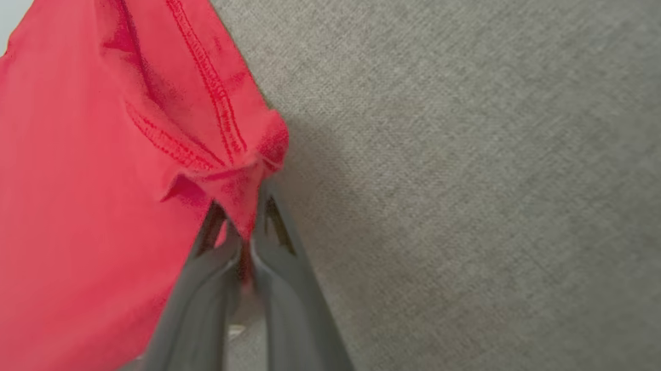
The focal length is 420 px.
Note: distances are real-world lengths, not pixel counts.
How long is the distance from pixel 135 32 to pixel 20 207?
136mm

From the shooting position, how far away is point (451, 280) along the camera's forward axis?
11.3 cm

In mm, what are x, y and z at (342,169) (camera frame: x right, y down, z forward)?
(3, -5, 132)

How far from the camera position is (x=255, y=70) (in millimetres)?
158

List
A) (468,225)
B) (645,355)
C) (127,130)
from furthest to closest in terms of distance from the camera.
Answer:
(127,130) → (468,225) → (645,355)

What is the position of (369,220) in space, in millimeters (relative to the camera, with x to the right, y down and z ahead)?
(11, 10, 125)

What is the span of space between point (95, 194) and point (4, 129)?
0.550 feet

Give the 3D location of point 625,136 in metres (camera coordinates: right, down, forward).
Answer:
(0.064, -0.011, 0.101)

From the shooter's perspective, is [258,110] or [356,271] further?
[258,110]

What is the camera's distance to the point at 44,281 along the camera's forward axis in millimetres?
192

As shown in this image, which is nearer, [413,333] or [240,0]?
[413,333]

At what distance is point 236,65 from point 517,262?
0.386ft

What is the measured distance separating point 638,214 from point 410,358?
0.202ft

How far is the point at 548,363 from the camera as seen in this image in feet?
0.330

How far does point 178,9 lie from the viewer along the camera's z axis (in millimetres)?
183

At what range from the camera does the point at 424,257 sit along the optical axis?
0.117 meters

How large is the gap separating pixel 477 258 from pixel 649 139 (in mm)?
44

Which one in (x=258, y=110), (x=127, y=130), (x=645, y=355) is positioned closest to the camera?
(x=645, y=355)

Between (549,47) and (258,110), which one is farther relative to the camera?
(258,110)

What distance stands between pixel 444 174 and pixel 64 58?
0.784ft

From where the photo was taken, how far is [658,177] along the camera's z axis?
97 mm

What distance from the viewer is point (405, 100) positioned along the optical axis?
0.126m

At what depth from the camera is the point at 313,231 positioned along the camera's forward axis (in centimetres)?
13.3
